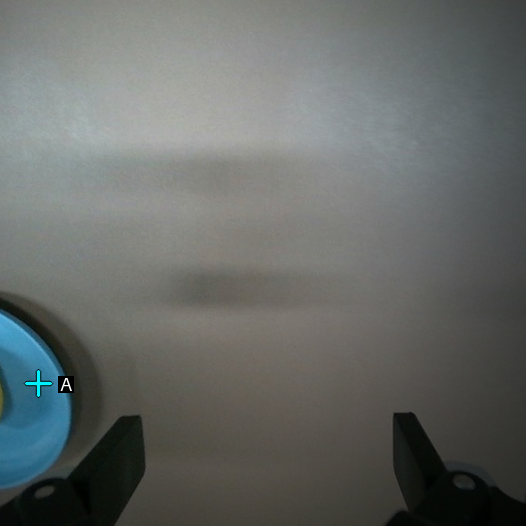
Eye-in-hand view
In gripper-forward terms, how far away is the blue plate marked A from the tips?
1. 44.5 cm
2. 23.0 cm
2
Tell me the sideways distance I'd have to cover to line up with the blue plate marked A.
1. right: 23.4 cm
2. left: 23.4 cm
2
